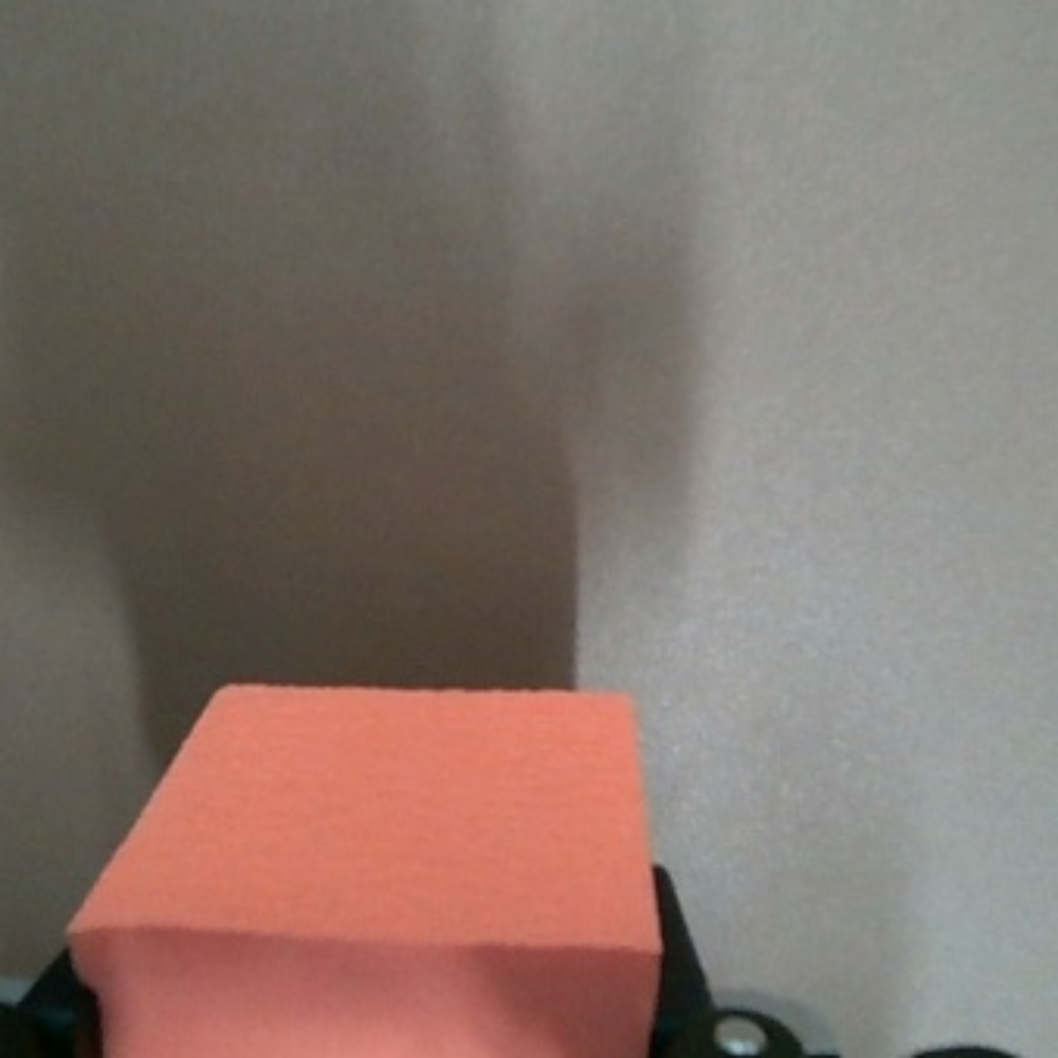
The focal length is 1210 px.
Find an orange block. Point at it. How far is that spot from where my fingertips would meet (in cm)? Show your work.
Where the fingertips would meet: at (398, 963), depth: about 16.4 cm
Orange block: at (363, 944), depth: about 12.1 cm
Forward = object depth - fingertip depth = 12.1 - 16.4 = -4.3 cm
Right of the fingertips: about -0.1 cm
Down from the fingertips: about -1.8 cm
Distance = sqrt(forward^2 + right^2 + down^2) = sqrt((-4.3)^2 + (-0.1)^2 + (-1.8)^2) = 4.7 cm
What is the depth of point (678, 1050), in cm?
11.4
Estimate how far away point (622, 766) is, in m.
0.155
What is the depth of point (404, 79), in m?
0.176
